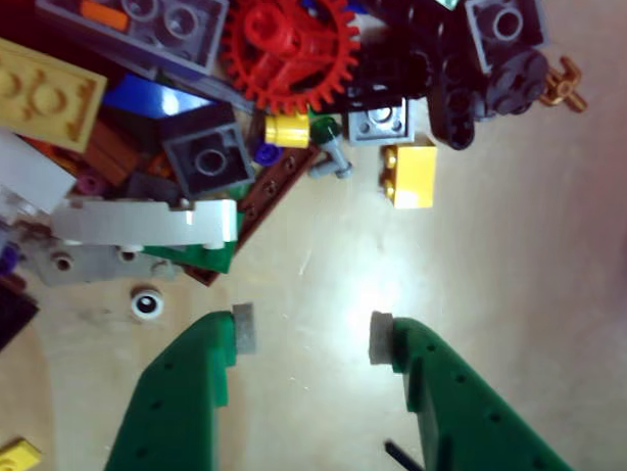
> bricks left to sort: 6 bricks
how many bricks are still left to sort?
there are 6 bricks left to sort.
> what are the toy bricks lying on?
they're lying on a light-coloured tabletop.
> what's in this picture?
a pile of mixed toy building bricks and parts on a light tabletop, with a green two-fingered gripper reaching in from the bottom.
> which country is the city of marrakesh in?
morocco
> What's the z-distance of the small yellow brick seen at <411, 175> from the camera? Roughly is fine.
Looks like 0.11 m.
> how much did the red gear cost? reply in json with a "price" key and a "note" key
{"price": null, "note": "can't tell the price from a photo"}
